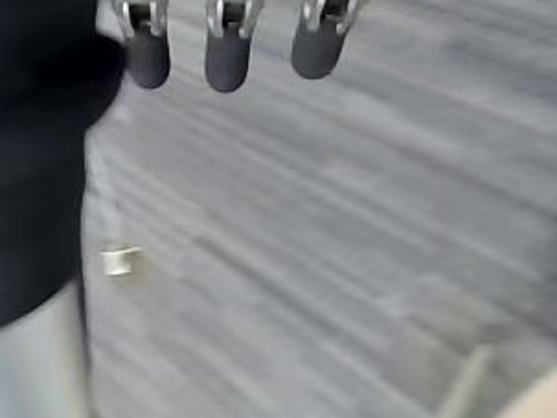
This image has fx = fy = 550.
| distance from camera to point 282,177 | 45.1 inches |
| point 54,398 camera depth | 4.5 inches |
| viewer distance to point 287,116 | 40.9 inches |
| measured depth of point 478,174 | 31.9 inches |
| depth at point 57,258 | 2.9 inches |
| point 57,258–point 282,177 distance | 42.3 inches |
| lens-to-point 239,245 distance | 54.9 inches |
| point 2,302–point 287,116 distance | 38.1 inches |
